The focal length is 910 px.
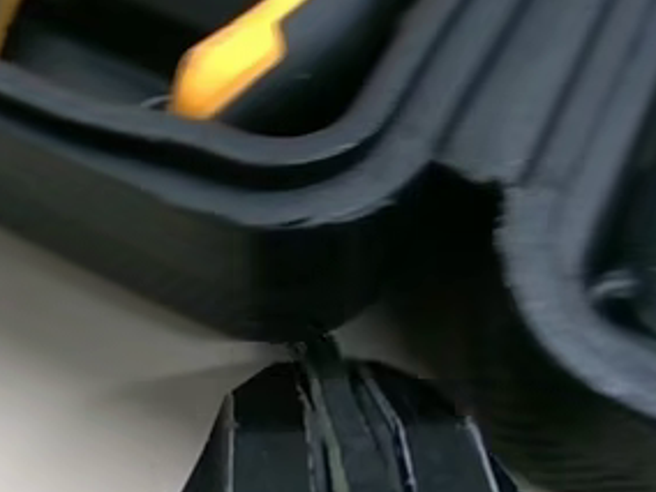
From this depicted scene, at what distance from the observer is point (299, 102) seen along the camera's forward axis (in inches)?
3.54

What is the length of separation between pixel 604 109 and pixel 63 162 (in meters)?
0.052

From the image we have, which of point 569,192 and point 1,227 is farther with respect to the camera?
point 1,227

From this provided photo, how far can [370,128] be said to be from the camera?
0.261 ft

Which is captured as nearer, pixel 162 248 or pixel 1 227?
pixel 162 248

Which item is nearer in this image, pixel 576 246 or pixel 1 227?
pixel 576 246

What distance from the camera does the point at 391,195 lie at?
78 mm

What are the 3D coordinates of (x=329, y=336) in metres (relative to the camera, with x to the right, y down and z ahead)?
(0.000, 0.009, 0.091)

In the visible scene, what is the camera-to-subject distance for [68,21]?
4.31 inches

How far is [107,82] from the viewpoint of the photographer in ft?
0.344

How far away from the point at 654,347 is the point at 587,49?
35mm

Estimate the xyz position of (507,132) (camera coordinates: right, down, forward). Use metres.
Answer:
(0.017, -0.010, 0.087)

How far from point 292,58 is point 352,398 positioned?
0.033m

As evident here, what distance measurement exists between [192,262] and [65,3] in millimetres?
43

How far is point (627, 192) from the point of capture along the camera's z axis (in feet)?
0.293

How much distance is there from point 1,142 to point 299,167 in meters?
0.027

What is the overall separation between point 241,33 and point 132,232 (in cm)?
2.2

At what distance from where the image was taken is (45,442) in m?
0.098

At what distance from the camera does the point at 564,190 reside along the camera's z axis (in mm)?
84

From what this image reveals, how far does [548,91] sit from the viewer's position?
3.62 inches

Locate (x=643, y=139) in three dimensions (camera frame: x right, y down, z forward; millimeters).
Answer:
(31, -10, 93)
